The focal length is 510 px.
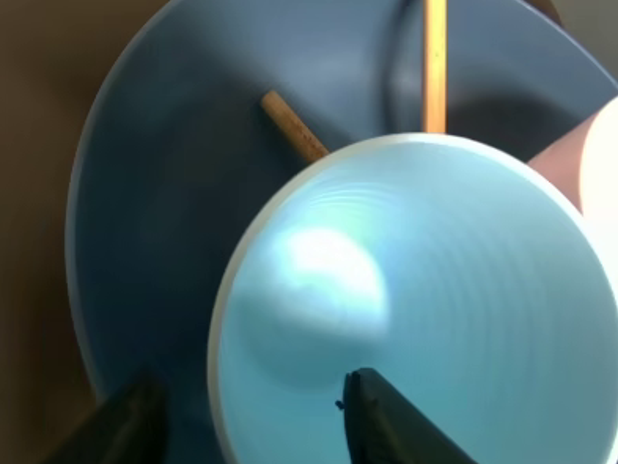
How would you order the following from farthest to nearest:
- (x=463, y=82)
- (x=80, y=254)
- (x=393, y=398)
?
(x=463, y=82) → (x=80, y=254) → (x=393, y=398)

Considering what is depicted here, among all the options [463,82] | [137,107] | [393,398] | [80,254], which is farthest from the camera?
[463,82]

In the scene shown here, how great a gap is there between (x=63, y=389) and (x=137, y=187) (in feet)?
0.212

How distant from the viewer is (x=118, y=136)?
0.132 m

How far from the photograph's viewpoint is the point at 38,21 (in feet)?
0.581

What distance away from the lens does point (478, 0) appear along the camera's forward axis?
0.190 meters

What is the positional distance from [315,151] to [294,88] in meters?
0.027

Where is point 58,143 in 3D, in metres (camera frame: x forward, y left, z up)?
(0.167, 0.087, 0.030)

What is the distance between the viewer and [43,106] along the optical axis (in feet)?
0.554

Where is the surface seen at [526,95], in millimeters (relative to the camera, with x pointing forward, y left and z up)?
(207, -84, 54)

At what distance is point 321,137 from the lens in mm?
201

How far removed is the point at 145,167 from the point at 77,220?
3.7 cm

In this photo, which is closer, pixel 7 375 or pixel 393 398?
pixel 393 398

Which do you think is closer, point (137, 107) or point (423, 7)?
point (137, 107)

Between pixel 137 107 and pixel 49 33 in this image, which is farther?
pixel 49 33

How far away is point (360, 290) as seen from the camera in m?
0.157

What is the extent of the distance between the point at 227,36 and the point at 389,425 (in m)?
0.133

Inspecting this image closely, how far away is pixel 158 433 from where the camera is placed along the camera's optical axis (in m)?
0.091

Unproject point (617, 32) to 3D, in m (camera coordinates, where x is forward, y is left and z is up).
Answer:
(0.250, -0.142, 0.093)

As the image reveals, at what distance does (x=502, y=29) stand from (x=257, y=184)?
4.25 inches

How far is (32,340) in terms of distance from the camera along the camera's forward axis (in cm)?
14.7

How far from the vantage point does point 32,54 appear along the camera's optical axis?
0.567 ft

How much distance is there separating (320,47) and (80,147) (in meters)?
0.106
